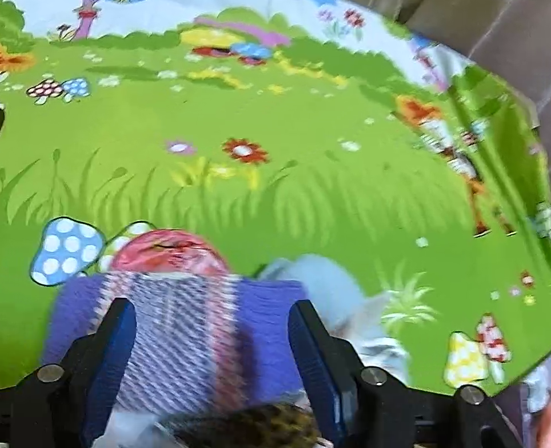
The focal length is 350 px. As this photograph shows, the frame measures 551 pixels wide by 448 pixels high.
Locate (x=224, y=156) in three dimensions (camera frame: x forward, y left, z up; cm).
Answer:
(29.2, 4.2, 5.7)

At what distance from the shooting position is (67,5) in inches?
14.04

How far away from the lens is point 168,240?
0.677 ft

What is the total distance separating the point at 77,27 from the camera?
340 mm

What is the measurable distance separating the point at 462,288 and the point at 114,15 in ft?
1.746

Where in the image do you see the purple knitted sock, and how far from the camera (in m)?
[182, 332], 0.143 m

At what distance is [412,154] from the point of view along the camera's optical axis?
412 millimetres

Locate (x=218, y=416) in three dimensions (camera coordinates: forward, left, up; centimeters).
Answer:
(13.3, 2.1, -8.2)

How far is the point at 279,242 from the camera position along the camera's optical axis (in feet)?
0.865

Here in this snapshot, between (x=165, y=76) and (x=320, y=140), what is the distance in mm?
175

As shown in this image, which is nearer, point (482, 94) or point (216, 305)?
point (216, 305)

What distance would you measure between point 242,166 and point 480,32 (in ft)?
2.081

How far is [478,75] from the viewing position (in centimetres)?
52.8

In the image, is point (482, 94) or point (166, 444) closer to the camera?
point (166, 444)

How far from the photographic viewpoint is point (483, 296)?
1.056 ft

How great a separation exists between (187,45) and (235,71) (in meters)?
0.075

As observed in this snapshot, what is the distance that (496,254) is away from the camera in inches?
14.72

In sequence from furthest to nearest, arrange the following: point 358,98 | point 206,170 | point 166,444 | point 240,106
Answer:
1. point 358,98
2. point 240,106
3. point 206,170
4. point 166,444
